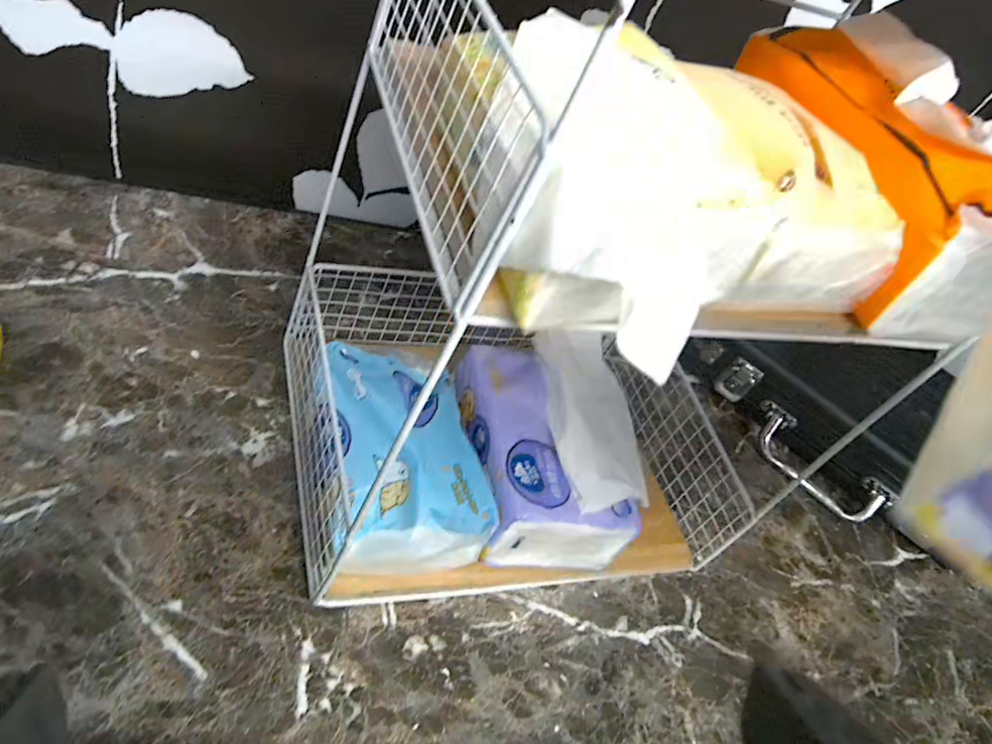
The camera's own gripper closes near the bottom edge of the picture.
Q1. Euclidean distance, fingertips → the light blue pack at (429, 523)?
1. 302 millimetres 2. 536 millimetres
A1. 1.

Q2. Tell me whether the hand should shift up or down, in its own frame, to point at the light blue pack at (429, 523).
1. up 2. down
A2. 2.

